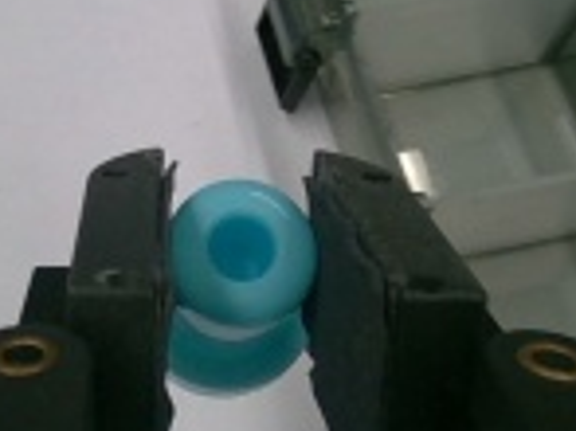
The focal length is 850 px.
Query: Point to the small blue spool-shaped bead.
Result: (237, 276)
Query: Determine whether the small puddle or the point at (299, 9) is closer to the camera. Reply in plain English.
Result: I don't see the small puddle anywhere in the frame.
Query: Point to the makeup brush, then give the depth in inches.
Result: This photo doesn't show any makeup brush.
